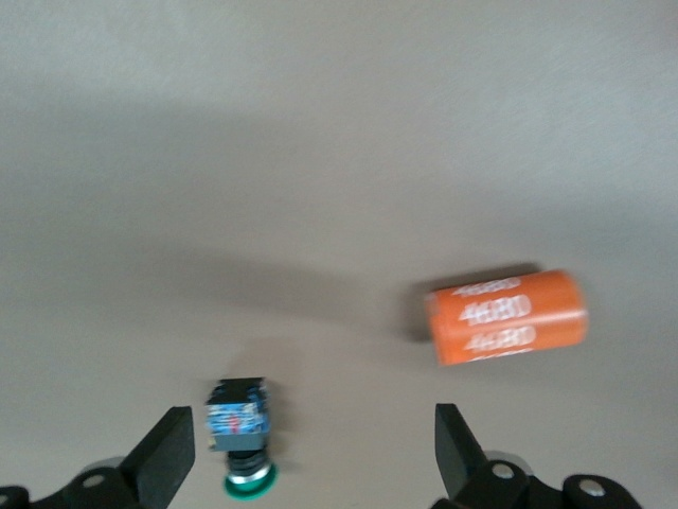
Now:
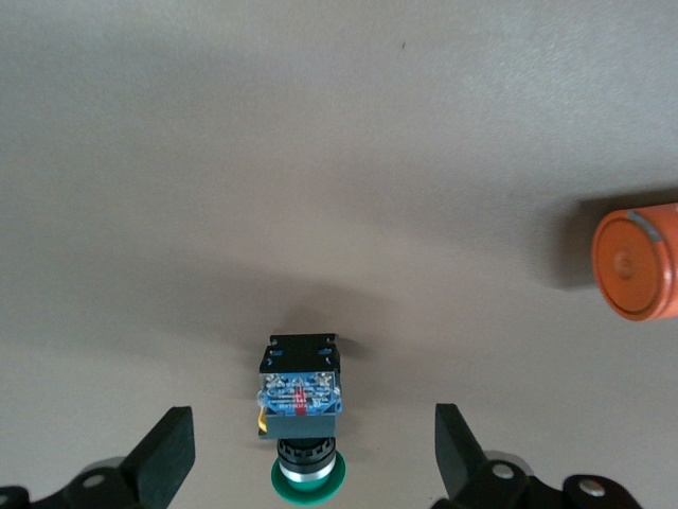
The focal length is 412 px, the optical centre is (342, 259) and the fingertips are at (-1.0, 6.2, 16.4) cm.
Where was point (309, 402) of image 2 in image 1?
[240, 424]
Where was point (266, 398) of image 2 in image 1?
[210, 422]
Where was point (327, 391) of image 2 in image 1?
[252, 416]
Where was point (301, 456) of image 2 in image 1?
[240, 464]
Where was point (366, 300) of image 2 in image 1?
[280, 353]
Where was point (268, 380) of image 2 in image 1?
[211, 409]
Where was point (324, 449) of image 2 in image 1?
[256, 458]
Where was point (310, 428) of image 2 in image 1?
[243, 443]
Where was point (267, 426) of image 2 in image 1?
[214, 442]
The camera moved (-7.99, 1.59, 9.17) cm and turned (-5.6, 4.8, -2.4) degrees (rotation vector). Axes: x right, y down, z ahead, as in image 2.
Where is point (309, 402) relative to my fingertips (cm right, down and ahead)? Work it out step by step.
Same point in image 1: (240, 424)
Lens distortion: small
Without the rotation = (240, 424) rotated by (5.6, -4.8, 2.4) degrees = (201, 377)
Parallax in x = 201 - 309 = -108 px
Pixels from centre = 201 - 342 = -141 px
Depth = (focal length · move right - pixels from centre · move ahead) / parallax = (412 · (-7.99) - (-141) · 9.17) / (-108) = (-3291.88 - (-1292.97)) / (-108) = -1998.91 / (-108) = 18.5 cm
Right of the camera = (x - centre x) · depth / focal length = (309 - 342) · 18.5 / 412 = -1.5 cm
Down from the camera = (y - centre y) · depth / focal length = (402 - 259) · 18.5 / 412 = 6.4 cm
From the fingertips = (right, down, depth) - fingertips = (-1.5, 6.4, 18.5) - (-1.0, 6.2, 16.4) = (-0.5, 0.2, 2.1) cm
If I closed now, would that point be between the fingertips? no
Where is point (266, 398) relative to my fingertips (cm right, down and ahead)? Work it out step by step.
Same point in image 1: (210, 422)
Lens distortion: small
Without the rotation = (210, 422) rotated by (5.6, -4.8, 2.4) degrees = (170, 375)
Parallax in x = 170 - 266 = -96 px
Pixels from centre = 170 - 342 = -172 px
Depth = (focal length · move right - pixels from centre · move ahead) / parallax = (412 · (-7.99) - (-172) · 9.17) / (-96) = (-3291.88 - (-1577.24)) / (-96) = -1714.64 / (-96) = 17.9 cm
Right of the camera = (x - centre x) · depth / focal length = (266 - 342) · 17.9 / 412 = -3.3 cm
Down from the camera = (y - centre y) · depth / focal length = (398 - 259) · 17.9 / 412 = 6.0 cm
From the fingertips = (right, down, depth) - fingertips = (-3.3, 6.0, 17.9) - (-1.0, 6.2, 16.4) = (-2.3, -0.2, 1.5) cm
If I closed now, would that point be between the fingertips? maybe
